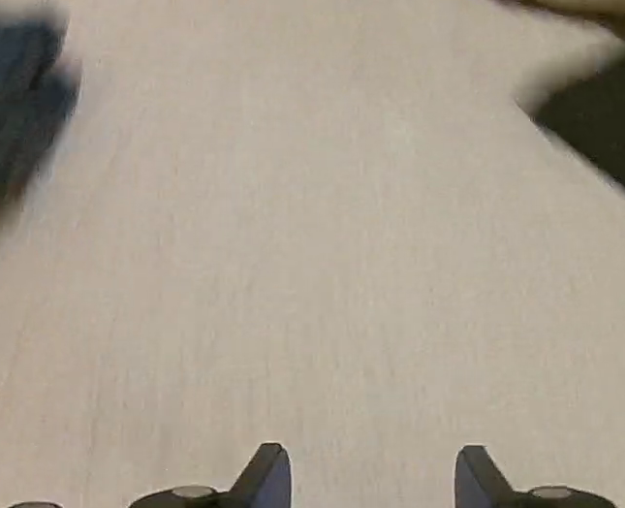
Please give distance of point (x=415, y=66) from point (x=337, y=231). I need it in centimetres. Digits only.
12.1
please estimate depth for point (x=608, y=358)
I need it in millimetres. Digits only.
226
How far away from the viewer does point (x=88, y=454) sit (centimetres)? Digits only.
19.5
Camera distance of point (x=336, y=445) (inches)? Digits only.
7.9
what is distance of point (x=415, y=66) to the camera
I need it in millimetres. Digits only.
339
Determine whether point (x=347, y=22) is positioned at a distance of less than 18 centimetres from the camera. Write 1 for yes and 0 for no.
0
